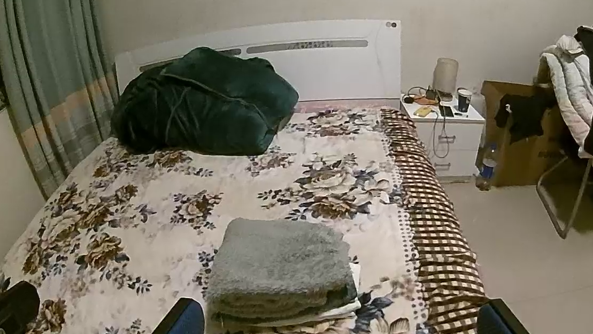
Judging by the image, how wide do you think the grey towel is? Reply in plain English.
From the image, the width of the grey towel is estimated at 0.31 metres.
Tell which is farther away: the grey towel or the white nightstand. Reply in plain English.
Of the pair the grey towel and the white nightstand, the one farther out is the white nightstand.
